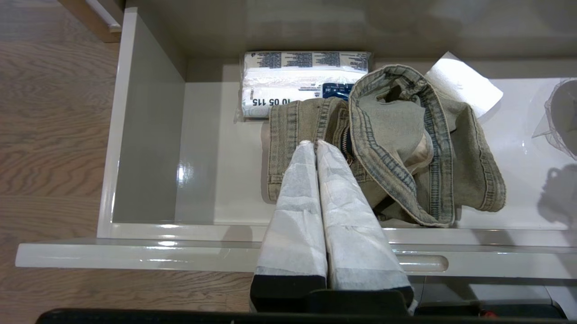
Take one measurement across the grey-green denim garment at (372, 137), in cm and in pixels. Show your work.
Physical size ~ 28.5 cm
Edges: (270, 121), (493, 158)
Size in the image = sqrt((493 - 270)**2 + (158 - 121)**2) = 226 px
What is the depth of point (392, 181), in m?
0.256
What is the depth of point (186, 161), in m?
0.440
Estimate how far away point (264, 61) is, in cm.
43.2
